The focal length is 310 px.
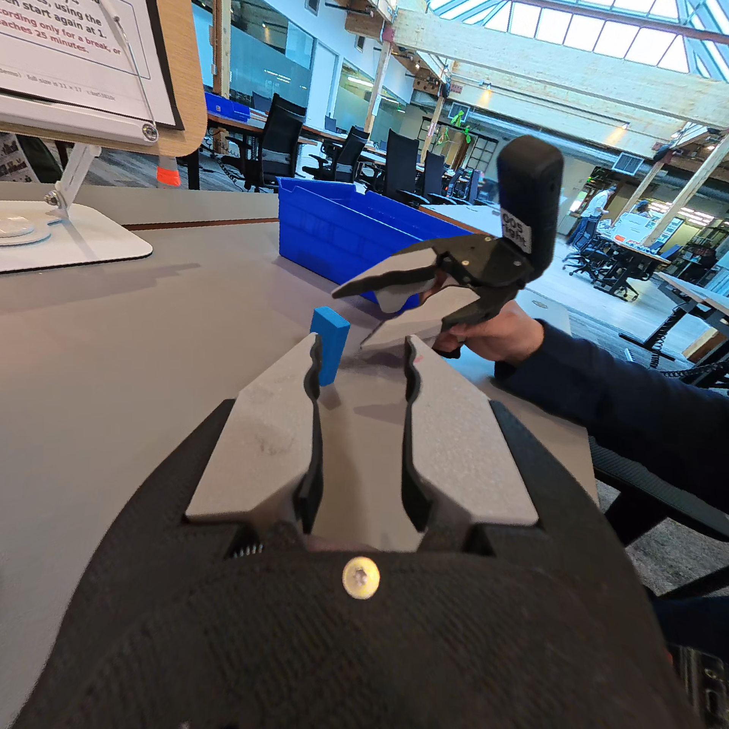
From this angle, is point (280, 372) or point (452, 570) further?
point (280, 372)

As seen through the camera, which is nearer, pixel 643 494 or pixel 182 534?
pixel 182 534

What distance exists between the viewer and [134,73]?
0.858 ft

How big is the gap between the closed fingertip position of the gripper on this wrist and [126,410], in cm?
16.1

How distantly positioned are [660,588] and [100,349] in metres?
1.71

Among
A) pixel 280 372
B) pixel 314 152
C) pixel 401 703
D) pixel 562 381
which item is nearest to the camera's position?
pixel 401 703

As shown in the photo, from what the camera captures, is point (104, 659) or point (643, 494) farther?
point (643, 494)

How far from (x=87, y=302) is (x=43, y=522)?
19.7 centimetres

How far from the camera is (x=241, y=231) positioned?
50.1cm

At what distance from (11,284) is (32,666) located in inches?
11.21

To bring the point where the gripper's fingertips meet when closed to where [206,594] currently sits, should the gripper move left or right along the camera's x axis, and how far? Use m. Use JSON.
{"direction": "left", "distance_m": 0.024}

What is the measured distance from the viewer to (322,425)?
22.9 centimetres

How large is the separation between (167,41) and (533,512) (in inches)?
17.45

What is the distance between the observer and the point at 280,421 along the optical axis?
85 millimetres

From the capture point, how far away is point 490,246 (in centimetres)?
27.3

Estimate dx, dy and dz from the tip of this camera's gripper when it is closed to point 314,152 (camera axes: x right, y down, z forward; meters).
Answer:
(-0.742, -3.122, 4.362)

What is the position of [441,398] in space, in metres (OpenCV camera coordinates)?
(0.024, 0.011, 0.094)

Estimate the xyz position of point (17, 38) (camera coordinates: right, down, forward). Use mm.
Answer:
(-233, -219, 205)

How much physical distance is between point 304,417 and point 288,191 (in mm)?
405

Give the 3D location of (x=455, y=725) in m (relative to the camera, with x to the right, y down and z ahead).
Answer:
(0.011, 0.043, 0.037)

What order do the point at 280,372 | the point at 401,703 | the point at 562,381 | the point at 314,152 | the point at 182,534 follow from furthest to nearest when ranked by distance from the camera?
the point at 314,152 → the point at 562,381 → the point at 280,372 → the point at 182,534 → the point at 401,703

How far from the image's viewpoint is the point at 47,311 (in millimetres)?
239

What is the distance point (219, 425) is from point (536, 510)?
7.9 centimetres

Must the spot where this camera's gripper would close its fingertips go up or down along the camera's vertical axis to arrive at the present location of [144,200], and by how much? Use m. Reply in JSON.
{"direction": "up", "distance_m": 0.248}

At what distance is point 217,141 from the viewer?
4797 mm

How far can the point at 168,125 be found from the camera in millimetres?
289

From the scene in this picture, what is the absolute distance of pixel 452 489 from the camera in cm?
6.8
